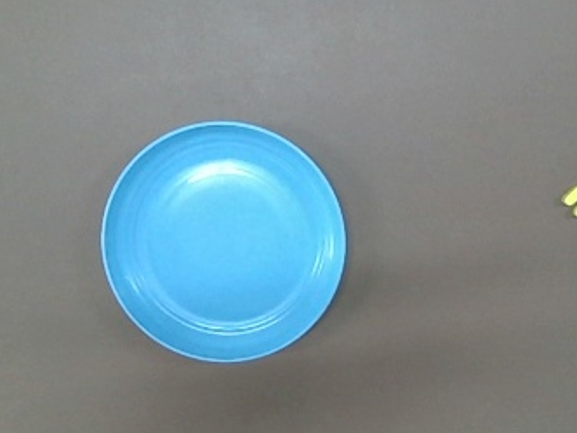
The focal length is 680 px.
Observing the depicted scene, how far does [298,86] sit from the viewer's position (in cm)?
55.6

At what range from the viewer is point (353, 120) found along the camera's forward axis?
0.56 metres

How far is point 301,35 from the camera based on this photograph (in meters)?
0.55

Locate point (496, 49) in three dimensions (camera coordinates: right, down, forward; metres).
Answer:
(0.170, -0.137, 0.551)

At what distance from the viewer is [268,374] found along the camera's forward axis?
0.58m

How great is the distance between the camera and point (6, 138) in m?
0.56

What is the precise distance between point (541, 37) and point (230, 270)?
0.32m

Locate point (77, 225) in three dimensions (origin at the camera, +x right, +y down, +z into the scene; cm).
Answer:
(-17.7, 0.8, 57.0)

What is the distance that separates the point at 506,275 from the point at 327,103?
21.1cm

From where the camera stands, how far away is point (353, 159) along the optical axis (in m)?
0.56

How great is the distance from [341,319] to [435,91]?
0.21 meters

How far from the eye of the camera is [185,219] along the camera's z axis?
0.56 meters

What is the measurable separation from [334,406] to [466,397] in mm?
116

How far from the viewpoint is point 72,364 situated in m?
0.58

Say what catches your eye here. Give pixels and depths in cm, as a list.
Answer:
- blue plate (225, 244): 56.4 cm
